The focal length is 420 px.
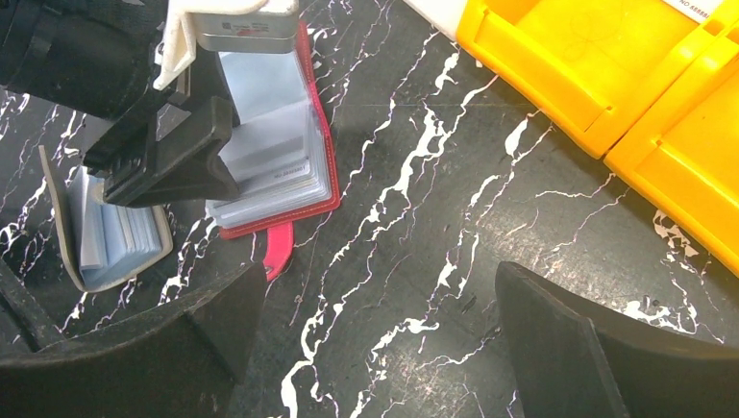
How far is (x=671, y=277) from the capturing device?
0.23m

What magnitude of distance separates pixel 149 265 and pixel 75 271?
0.168ft

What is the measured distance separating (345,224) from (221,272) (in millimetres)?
110

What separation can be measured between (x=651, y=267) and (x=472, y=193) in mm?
112

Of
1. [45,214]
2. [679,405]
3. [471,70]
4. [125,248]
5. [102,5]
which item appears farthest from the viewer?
[45,214]

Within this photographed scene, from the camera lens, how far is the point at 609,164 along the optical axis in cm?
22.1

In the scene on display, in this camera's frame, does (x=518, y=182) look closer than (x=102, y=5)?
No

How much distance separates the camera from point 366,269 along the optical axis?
29.0 cm

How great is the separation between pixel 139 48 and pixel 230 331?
6.14 inches

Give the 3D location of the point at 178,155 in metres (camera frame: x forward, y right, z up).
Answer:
(0.212, -0.095, 0.027)

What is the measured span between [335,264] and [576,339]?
0.741 feet

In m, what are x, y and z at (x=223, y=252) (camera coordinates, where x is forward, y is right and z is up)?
(0.335, -0.116, -0.035)

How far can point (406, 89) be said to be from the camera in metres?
0.31

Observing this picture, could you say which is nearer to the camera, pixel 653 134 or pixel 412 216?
pixel 653 134

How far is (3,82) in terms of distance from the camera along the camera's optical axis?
186mm

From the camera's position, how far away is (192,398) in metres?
0.10

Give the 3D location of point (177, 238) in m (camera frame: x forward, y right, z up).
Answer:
(0.354, -0.161, -0.025)

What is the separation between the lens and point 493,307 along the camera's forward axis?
0.26m

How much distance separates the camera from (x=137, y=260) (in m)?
0.35

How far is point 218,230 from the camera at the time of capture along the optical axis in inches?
13.40

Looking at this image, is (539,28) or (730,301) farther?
(539,28)

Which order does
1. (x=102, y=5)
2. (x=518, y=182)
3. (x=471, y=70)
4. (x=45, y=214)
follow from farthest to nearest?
(x=45, y=214) > (x=471, y=70) > (x=518, y=182) > (x=102, y=5)

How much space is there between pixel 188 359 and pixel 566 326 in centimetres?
8.7
